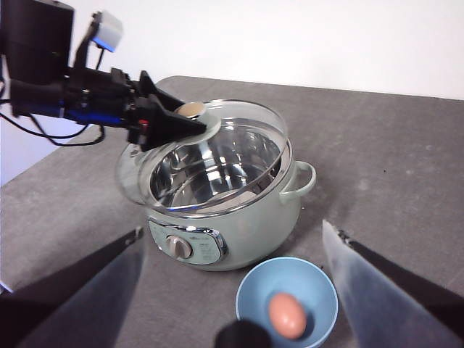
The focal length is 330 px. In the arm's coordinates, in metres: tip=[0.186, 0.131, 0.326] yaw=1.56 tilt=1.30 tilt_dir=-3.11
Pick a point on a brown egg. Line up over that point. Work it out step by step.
Brown egg: at (288, 314)
Spot straight below the gripper: below the image
Gap right in the image ≈ 0.023 m
Gap up in the image ≈ 0.120 m
Image right, in the arm's axes = (cos(yaw), sin(yaw)) = (cos(1.56), sin(1.56)) = (0.011, 1.000)
Image up, in the arm's axes = (-sin(yaw), cos(yaw)) = (-1.000, 0.011)
Move = gap right * image right + gap up * image up = 0.023 * (0.011, 1.000) + 0.120 * (-1.000, 0.011) = (-0.120, 0.024) m
Target = tip + move = (0.186, 0.131) + (-0.120, 0.024) = (0.066, 0.155) m
Length of the move = sqrt((-0.120)^2 + 0.024^2) = 0.122 m
Lined up to begin with (within 0.02 m)? 0.122 >= 0.02, so no
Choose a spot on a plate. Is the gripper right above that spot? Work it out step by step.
Plate: at (319, 278)
Spot straight below the gripper: below the image
Gap right in the image ≈ 0.066 m
Gap up in the image ≈ 0.157 m
Image right, in the arm's axes = (cos(yaw), sin(yaw)) = (cos(1.56), sin(1.56)) = (0.011, 1.000)
Image up, in the arm's axes = (-sin(yaw), cos(yaw)) = (-1.000, 0.011)
Move = gap right * image right + gap up * image up = 0.066 * (0.011, 1.000) + 0.157 * (-1.000, 0.011) = (-0.156, 0.068) m
Target = tip + move = (0.186, 0.131) + (-0.156, 0.068) = (0.030, 0.199) m
Length of the move = sqrt((-0.156)^2 + 0.068^2) = 0.170 m
Lined up (within 0.02 m)? 0.170 >= 0.02, so no
